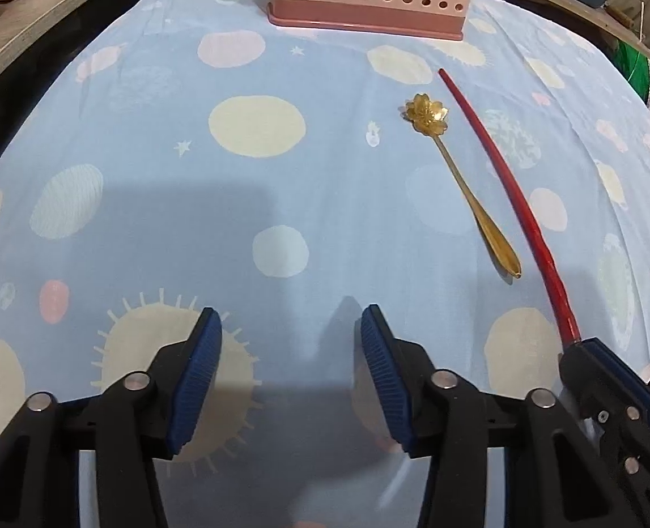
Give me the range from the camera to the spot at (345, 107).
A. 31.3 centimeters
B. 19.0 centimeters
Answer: B
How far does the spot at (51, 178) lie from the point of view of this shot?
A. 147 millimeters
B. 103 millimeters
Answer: A
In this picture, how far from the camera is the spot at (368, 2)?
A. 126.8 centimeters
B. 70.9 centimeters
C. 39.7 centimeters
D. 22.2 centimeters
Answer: D
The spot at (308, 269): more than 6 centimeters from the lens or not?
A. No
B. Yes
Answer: B
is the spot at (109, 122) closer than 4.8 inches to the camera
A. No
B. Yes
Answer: A
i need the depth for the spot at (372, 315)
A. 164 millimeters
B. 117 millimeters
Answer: B
